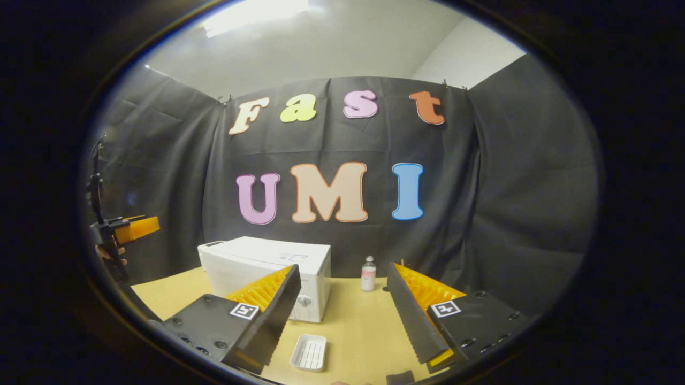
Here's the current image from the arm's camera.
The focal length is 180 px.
Operator: Could you work out the distance between point (344, 211) and point (239, 138) in centimetres? Reply in plain English.
Robot: It's about 81.7 centimeters.
Operator: between point (466, 173) and point (239, 138) which is further from camera
Reply in plain English.
Robot: That would be point (239, 138).
Operator: More than 47 centimeters between the camera and point (324, 91)? Answer yes or no.
Robot: yes
